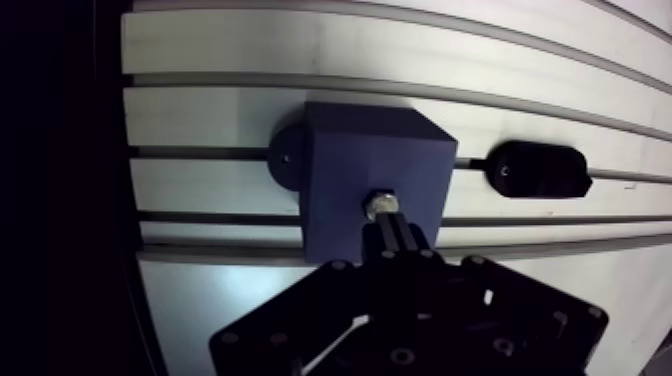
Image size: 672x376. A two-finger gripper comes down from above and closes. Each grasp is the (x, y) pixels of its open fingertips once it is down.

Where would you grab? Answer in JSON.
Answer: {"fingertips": [[114, 267], [148, 263]]}

